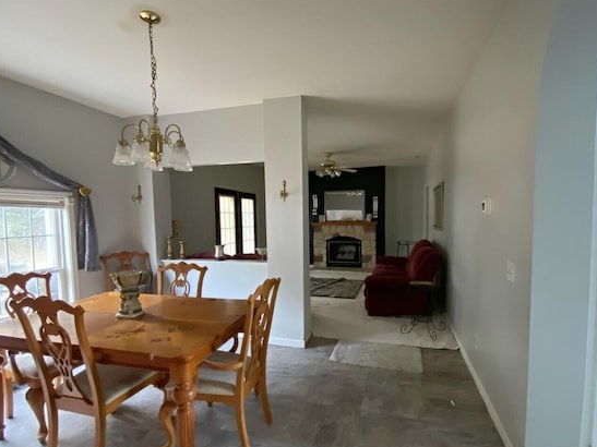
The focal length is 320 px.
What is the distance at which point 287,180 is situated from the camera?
11.2 feet

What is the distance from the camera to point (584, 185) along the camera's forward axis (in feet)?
4.86

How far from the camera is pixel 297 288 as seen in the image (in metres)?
3.45

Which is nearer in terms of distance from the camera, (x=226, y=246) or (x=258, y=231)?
(x=226, y=246)

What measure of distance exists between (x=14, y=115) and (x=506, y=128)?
13.0 ft

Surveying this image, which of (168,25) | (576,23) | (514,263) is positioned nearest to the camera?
(576,23)

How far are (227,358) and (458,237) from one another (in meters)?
2.59

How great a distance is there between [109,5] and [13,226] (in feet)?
7.48

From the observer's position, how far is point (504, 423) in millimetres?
1887

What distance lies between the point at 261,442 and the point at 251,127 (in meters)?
3.03

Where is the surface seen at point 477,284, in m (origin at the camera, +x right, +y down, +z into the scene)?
(1.46, 0.49, 2.57)

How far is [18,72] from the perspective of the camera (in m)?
2.88

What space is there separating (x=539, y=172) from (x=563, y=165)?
106mm

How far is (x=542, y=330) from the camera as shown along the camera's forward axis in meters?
1.53

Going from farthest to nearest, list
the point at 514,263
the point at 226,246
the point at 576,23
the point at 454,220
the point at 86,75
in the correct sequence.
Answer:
the point at 226,246, the point at 454,220, the point at 86,75, the point at 514,263, the point at 576,23

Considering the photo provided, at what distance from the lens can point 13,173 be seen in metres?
2.96

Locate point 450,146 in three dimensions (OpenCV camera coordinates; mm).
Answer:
(1838, -922, 3896)

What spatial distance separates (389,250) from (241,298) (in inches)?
217

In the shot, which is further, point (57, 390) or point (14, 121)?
point (14, 121)

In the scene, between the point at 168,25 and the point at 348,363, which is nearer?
the point at 168,25

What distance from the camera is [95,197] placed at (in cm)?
378

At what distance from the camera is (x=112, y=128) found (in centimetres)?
406

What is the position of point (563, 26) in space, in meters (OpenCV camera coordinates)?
(1.14, -0.84, 1.39)
